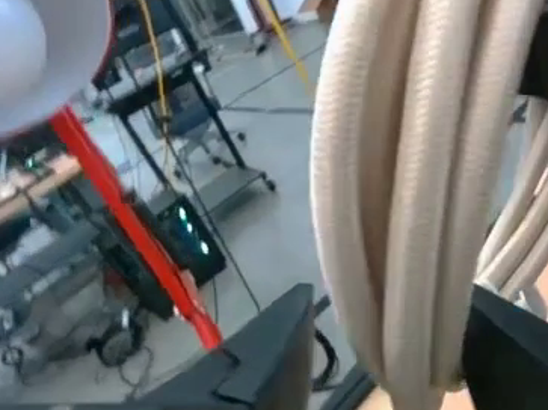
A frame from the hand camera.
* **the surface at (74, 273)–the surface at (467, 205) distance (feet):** 10
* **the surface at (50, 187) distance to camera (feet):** 8
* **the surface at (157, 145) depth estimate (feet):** 12
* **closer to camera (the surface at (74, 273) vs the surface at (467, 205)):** surface at (467, 205)
